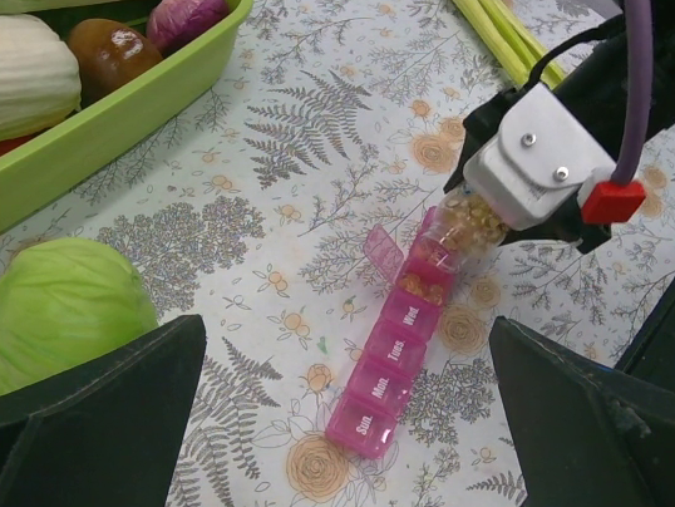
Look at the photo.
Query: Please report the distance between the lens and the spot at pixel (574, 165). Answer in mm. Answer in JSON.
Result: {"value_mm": 202}
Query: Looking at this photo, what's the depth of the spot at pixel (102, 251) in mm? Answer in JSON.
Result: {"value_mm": 273}
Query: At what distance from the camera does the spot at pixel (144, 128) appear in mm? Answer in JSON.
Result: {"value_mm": 385}
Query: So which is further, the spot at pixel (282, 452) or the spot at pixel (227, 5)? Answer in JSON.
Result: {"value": "spot at pixel (227, 5)"}
